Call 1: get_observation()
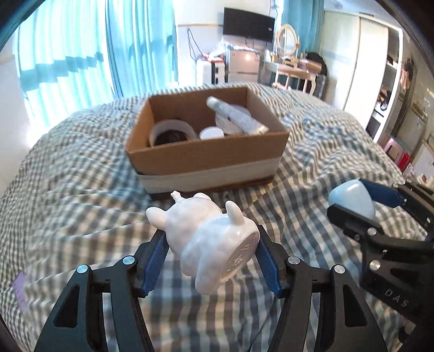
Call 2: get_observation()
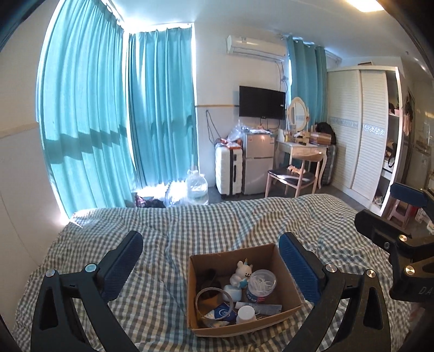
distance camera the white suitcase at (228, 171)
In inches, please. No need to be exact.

In camera coordinates, the white suitcase at (228, 171) has a depth of 78 in.

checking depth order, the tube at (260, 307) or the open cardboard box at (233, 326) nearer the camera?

For the tube at (260, 307) versus the open cardboard box at (233, 326), closer to the camera is the open cardboard box.

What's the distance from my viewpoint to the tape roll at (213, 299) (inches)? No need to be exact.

The camera sees the tape roll at (213, 299) at a depth of 14 in.

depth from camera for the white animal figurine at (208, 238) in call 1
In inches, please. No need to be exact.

The distance between the lens and the white animal figurine at (208, 238) in call 1 is 3 in.

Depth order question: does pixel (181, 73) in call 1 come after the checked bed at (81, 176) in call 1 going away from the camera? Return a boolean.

true

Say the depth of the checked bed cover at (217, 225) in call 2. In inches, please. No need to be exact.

The z-distance from the camera to the checked bed cover at (217, 225) in call 2 is 24 in.

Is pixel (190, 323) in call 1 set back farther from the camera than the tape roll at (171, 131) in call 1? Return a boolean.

false

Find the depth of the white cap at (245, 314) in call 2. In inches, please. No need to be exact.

The estimated depth of the white cap at (245, 314) in call 2 from the camera is 9 in.

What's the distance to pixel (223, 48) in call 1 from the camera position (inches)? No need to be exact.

Pixel (223, 48) in call 1 is at a depth of 58 in.

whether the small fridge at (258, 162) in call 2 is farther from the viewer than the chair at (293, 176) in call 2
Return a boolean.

true

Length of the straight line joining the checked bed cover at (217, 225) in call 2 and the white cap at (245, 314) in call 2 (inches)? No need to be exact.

The 3D distance between the checked bed cover at (217, 225) in call 2 and the white cap at (245, 314) in call 2 comes to 15 in.

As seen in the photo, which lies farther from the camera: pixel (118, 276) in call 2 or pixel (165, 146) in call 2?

Comparing pixel (118, 276) in call 2 with pixel (165, 146) in call 2, the object at greater depth is pixel (165, 146) in call 2.

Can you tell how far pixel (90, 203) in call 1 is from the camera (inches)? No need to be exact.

Pixel (90, 203) in call 1 sits 7 in from the camera.

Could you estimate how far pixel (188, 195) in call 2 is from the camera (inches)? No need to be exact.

The depth of pixel (188, 195) in call 2 is 70 in.

